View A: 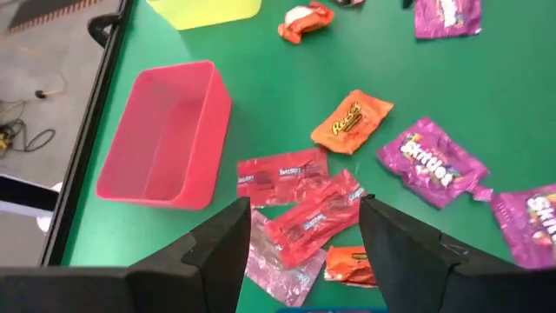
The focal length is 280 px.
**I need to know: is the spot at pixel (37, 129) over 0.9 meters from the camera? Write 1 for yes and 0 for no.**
1

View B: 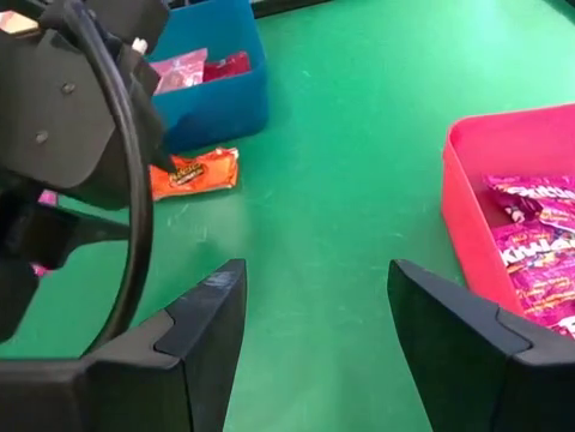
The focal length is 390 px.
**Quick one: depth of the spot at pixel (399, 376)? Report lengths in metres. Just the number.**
0.221

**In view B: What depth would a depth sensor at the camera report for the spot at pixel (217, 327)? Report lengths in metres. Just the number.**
0.074

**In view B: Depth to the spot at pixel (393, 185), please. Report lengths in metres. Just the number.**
0.296

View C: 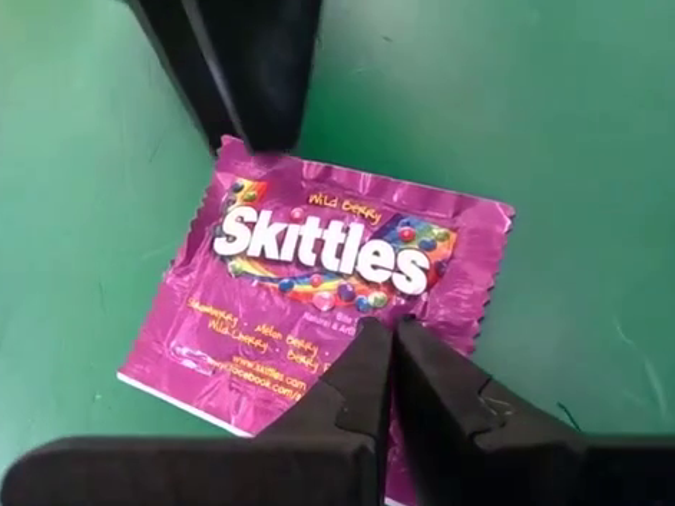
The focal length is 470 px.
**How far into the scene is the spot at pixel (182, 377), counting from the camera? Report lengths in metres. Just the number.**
0.108

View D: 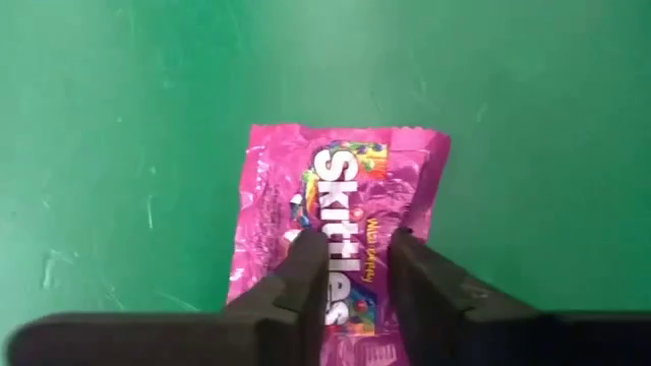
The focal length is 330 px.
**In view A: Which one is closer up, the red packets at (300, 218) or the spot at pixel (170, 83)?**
red packets at (300, 218)

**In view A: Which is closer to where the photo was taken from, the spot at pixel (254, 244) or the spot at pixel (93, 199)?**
spot at pixel (254, 244)

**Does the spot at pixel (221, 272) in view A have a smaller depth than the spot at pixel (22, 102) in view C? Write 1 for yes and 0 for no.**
1

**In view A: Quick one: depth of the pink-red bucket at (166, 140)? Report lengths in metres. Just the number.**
0.408

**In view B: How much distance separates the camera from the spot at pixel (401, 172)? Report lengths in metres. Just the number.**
0.302

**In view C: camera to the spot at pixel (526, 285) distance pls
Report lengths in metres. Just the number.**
0.100

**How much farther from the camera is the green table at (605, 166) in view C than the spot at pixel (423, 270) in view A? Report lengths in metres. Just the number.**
0.038

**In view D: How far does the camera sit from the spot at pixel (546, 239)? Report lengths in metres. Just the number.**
0.105

